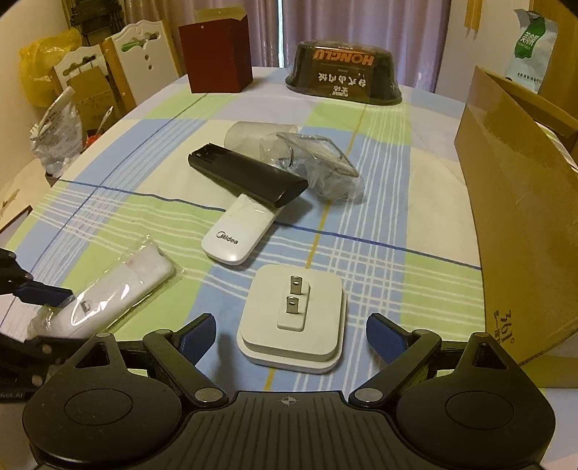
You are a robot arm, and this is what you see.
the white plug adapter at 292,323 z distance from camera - 12.4 cm.
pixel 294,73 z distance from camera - 41.9 cm.
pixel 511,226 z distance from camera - 15.3 cm.
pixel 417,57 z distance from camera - 100.3 cm.
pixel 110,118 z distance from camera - 87.3 cm.
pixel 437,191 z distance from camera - 25.9 cm.
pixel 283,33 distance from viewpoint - 112.6 cm.
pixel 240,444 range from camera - 3.8 cm.
